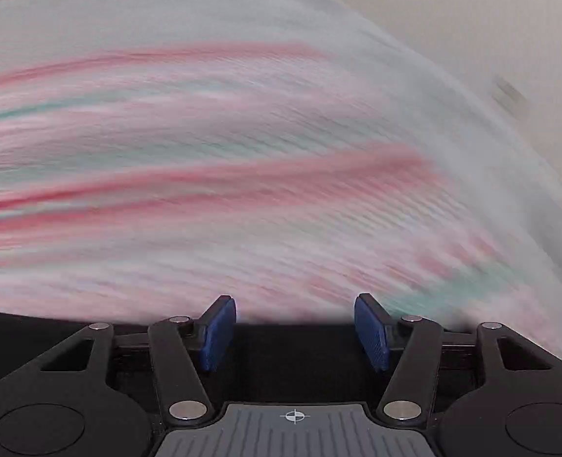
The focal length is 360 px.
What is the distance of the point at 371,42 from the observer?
1.874 ft

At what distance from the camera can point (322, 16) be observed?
25.44 inches

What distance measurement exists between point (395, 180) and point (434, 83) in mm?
264

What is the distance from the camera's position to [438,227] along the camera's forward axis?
284mm

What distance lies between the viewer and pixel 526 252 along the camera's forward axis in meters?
0.275

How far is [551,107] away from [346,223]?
921mm

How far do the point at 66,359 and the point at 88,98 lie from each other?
355 mm

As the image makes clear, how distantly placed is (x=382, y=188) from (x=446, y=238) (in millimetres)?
69

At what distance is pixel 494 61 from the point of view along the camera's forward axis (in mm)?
935

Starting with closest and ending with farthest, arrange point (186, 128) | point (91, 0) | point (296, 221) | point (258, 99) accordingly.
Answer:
point (296, 221), point (186, 128), point (258, 99), point (91, 0)

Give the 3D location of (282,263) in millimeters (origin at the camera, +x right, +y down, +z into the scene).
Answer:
(1, 23, 238)

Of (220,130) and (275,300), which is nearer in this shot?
(275,300)

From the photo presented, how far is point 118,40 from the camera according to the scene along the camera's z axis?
0.461 m

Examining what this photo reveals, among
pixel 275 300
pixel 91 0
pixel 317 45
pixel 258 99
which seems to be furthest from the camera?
pixel 91 0

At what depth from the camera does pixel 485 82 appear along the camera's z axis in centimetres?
98.8

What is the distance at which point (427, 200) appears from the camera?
305 mm

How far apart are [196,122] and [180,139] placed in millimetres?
32

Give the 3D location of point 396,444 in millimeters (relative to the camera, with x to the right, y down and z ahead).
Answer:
(17, 34, 49)

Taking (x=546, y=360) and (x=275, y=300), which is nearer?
(x=546, y=360)

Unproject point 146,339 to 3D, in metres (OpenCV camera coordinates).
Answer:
(-0.035, 0.028, 0.088)

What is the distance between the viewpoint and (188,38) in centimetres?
48.2

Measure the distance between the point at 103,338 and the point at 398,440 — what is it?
7.1 centimetres

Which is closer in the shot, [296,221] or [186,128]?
[296,221]
